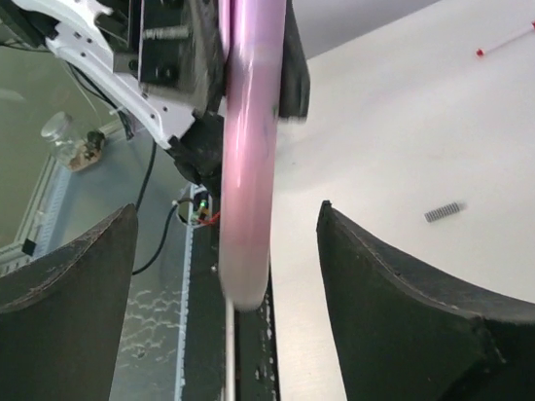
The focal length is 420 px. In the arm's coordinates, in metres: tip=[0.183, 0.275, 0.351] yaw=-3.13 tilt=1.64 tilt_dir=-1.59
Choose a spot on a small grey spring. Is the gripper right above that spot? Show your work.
Small grey spring: pixel (447, 210)
Spot straight below the gripper: below the picture
Error right in the picture ≈ 0.092 m
Error up in the picture ≈ 0.194 m
Picture right, in the arm's axes = (cos(yaw), sin(yaw)) = (cos(-3.13), sin(-3.13)) = (-1.000, -0.012)
Picture up, in the arm's axes = (-sin(yaw), cos(yaw)) = (0.012, -1.000)
Move = error right × picture right + error up × picture up = 0.092 × (-1.000, -0.012) + 0.194 × (0.012, -1.000) = (-0.090, -0.195) m
Target = tip + move = (0.183, 0.275) + (-0.090, -0.195) = (0.093, 0.080) m
Distance to move = √((-0.090)² + (-0.195)²) = 0.215 m
Lined up (within 0.02 m)? 0.215 ≥ 0.02, so no
